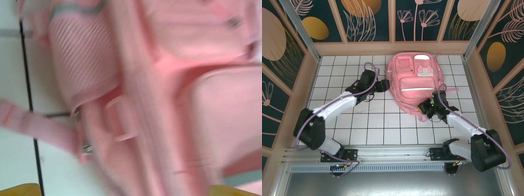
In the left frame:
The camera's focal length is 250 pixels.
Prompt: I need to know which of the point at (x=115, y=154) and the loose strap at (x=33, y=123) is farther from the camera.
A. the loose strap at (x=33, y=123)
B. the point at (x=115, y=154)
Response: A

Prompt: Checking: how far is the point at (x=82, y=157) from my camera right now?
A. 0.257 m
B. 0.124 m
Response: A

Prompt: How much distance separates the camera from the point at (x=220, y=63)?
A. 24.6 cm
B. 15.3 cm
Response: A

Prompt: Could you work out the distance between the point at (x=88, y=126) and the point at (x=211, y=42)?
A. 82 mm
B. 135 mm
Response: B

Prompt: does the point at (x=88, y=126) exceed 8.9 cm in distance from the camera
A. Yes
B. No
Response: A

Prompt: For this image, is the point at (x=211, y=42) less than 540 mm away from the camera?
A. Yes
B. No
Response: A

